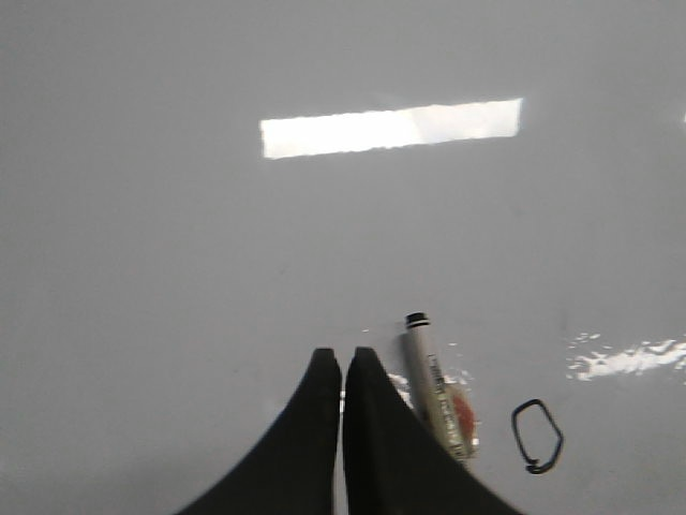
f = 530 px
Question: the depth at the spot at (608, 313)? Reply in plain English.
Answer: The spot at (608, 313) sits 0.38 metres from the camera.

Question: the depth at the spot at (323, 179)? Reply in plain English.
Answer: The spot at (323, 179) sits 0.39 metres from the camera.

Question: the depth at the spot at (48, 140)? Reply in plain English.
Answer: The spot at (48, 140) sits 0.37 metres from the camera.

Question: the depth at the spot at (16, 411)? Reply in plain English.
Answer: The spot at (16, 411) sits 0.31 metres from the camera.

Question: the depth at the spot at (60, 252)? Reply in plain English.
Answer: The spot at (60, 252) sits 0.35 metres from the camera.

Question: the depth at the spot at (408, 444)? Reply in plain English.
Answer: The spot at (408, 444) sits 0.08 metres from the camera.

